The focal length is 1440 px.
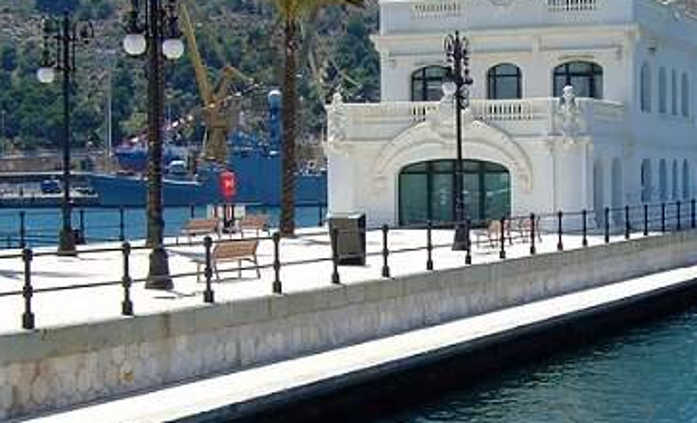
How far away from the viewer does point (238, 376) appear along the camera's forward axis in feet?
64.0

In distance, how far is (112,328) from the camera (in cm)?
1760

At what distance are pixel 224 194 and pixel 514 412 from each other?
27524 millimetres

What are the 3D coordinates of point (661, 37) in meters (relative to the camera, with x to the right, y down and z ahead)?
(10.75, -6.01, 48.95)

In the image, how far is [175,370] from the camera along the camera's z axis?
18.8 metres

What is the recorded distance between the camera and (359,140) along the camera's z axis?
147 feet

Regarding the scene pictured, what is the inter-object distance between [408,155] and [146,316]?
85.5 ft

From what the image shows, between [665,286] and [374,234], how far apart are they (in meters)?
10.5

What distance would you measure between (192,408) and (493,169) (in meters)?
27.5

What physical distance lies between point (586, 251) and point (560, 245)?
3.63 feet

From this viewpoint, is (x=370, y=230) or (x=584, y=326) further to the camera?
(x=370, y=230)

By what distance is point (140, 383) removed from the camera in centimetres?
1815

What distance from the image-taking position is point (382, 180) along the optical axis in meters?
44.4

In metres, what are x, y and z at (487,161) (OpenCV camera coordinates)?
(4.15, -1.50, 43.13)

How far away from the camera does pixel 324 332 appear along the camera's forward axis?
2235 centimetres

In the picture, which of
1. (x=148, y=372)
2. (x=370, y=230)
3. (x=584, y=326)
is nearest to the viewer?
(x=148, y=372)

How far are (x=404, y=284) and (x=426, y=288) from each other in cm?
98

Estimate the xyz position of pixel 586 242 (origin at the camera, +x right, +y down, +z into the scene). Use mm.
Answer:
(5860, 753, 35197)

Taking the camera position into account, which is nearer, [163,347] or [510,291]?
[163,347]

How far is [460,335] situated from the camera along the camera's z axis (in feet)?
79.1

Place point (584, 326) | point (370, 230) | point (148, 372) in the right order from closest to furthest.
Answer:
point (148, 372)
point (584, 326)
point (370, 230)

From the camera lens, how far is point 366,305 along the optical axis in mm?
23540
